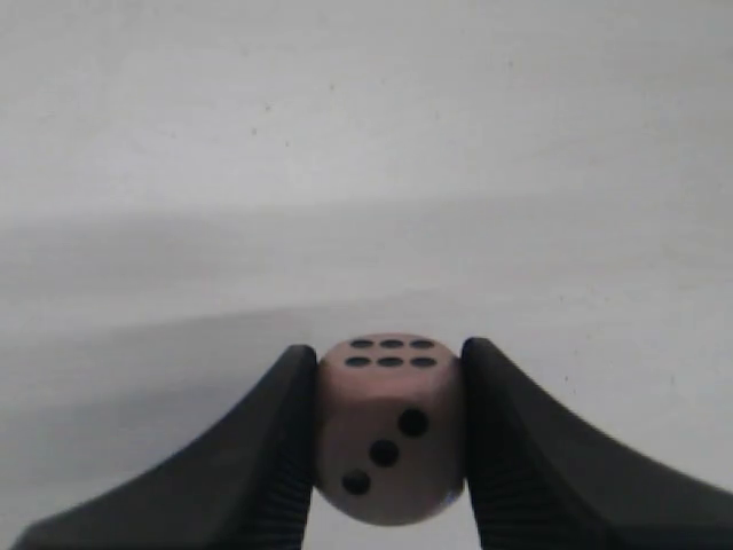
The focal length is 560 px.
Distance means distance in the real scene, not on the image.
Estimate the distance that separates pixel (x=328, y=394) and pixel (x=276, y=171).
Answer: About 12.2 cm.
As seen in the photo, which lies farther from the camera: pixel (x=96, y=164) or pixel (x=346, y=194)?
Answer: Pixel (x=346, y=194).
distance camera pixel (x=276, y=171)
Answer: About 20.8 cm.
Range to pixel (x=277, y=456)?
Answer: About 8.0 cm.
How much farther into the scene does pixel (x=565, y=344) lie than pixel (x=328, y=394)?
Answer: About 15.0 cm.
